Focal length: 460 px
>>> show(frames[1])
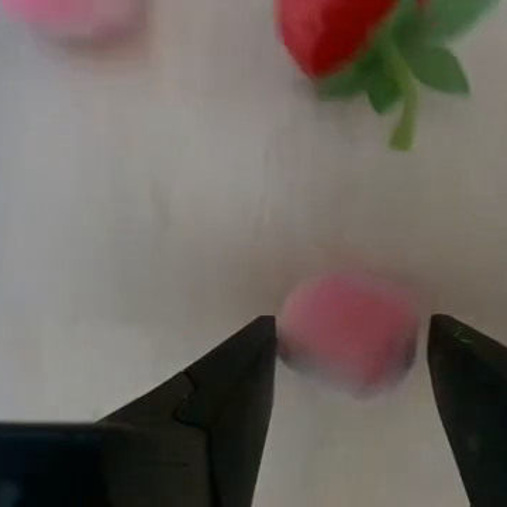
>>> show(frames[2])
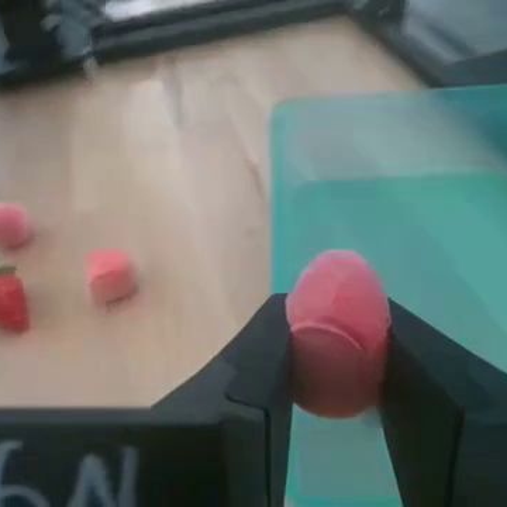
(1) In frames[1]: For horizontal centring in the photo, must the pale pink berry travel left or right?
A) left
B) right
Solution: A)
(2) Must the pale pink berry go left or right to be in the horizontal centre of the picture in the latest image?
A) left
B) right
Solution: A)
